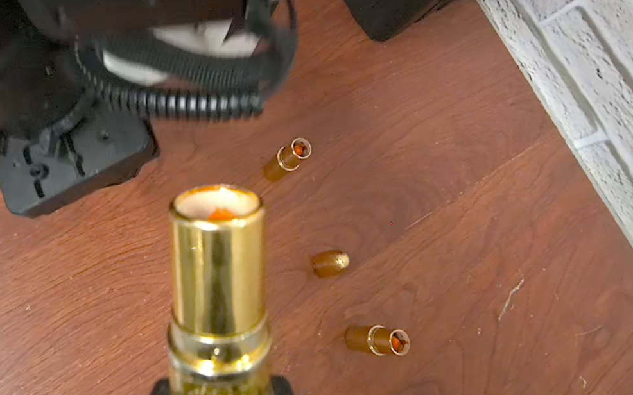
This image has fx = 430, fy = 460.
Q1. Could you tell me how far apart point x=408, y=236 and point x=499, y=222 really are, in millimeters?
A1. 109 mm.

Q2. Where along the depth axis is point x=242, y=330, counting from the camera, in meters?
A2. 0.070 m.

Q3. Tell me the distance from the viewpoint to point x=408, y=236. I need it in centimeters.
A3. 42.8 cm.

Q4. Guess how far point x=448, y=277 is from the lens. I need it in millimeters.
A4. 437 mm.

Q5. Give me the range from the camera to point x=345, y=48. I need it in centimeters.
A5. 44.7 cm.

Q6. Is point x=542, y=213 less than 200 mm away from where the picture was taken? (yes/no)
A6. No.

